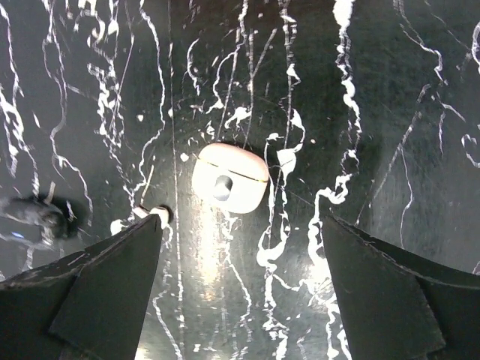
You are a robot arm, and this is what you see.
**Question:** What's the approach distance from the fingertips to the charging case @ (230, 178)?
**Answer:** Around 0.052m.

